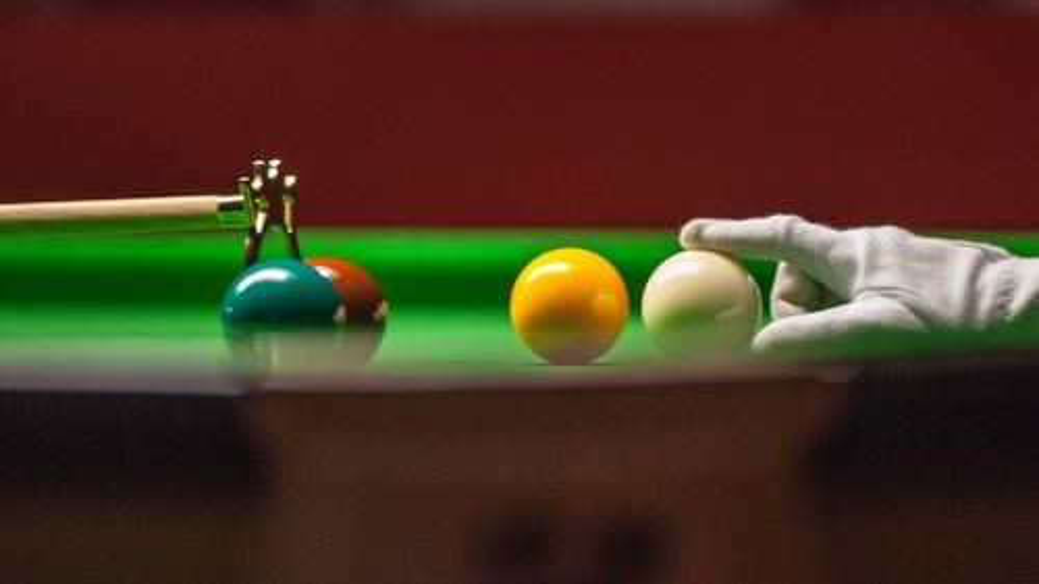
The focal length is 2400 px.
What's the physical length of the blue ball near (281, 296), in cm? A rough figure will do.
~5 centimeters
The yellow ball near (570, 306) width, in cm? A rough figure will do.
~5 centimeters
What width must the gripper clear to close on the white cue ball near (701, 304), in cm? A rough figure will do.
~5 centimeters
